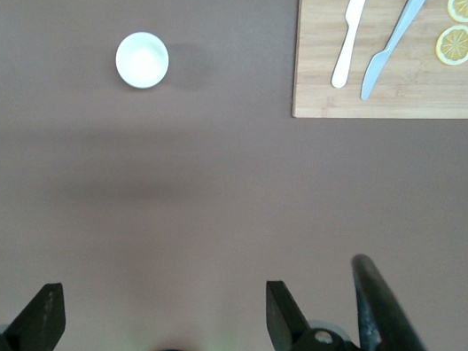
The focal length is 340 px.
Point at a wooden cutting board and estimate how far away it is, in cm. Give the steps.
Position in the image: (417, 85)
Endpoints: (298, 37), (438, 37)
Span in pixels = 438 − 298 = 140 px
Real span ≈ 21.5 cm
Depth = focal length × real span / span in pixels = 340 × 21.5 / 140 = 52.2 cm
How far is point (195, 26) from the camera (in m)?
0.55
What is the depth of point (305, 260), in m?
0.63
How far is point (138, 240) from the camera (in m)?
0.64
